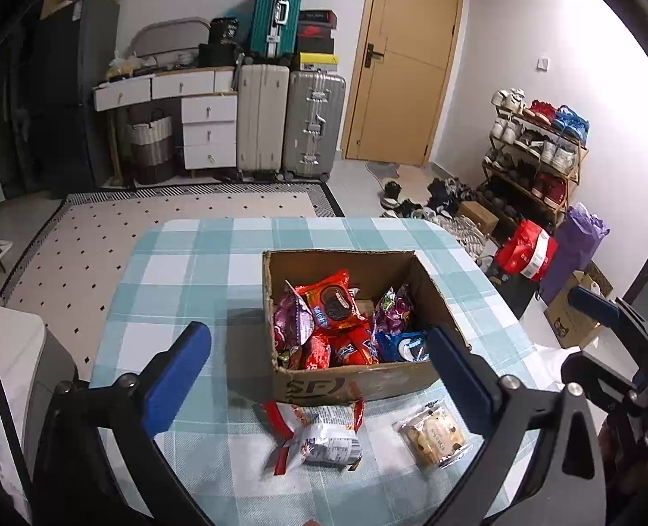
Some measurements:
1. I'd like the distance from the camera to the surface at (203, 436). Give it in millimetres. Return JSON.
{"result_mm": 257}
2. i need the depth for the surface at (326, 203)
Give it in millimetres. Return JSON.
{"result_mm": 1906}
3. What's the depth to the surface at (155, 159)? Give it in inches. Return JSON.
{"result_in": 64.8}
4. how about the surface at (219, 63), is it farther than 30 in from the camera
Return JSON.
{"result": true}
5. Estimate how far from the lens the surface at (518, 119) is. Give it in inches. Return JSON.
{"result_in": 57.5}
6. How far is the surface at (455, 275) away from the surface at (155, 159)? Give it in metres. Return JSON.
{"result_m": 2.094}
